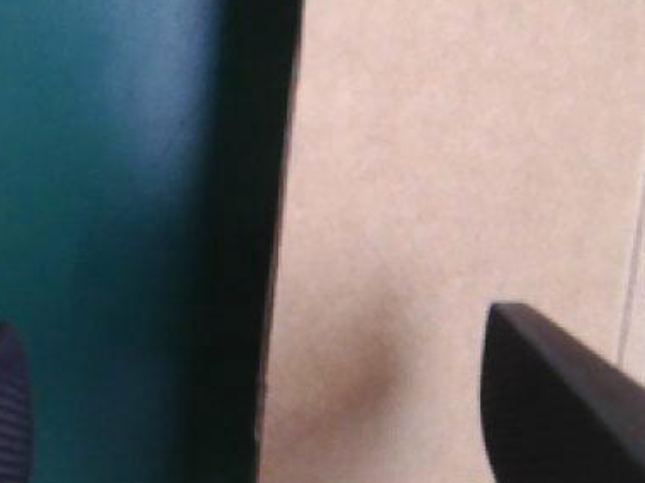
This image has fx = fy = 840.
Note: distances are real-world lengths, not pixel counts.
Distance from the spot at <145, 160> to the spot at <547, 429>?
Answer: Approximately 85 mm
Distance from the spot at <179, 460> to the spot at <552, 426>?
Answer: Approximately 90 mm
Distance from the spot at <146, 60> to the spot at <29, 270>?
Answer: Approximately 45 mm
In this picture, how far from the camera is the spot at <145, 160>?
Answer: Approximately 153 mm
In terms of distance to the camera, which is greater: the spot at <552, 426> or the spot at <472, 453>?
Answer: The spot at <472, 453>
